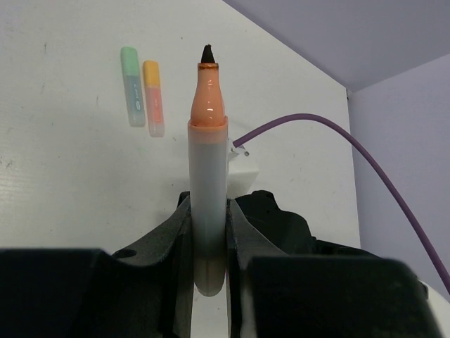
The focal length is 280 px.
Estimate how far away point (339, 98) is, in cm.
84.5
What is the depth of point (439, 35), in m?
0.677
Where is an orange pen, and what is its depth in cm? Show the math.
Pixel: (209, 169)
Edges: (189, 170), (227, 170)
Apparent span = 227 - 189 = 38 px
Real span ~ 1.4 cm
Distance = focal length * real span / apparent span = 280 * 1.4 / 38 = 10.3 cm
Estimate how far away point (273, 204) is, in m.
0.216
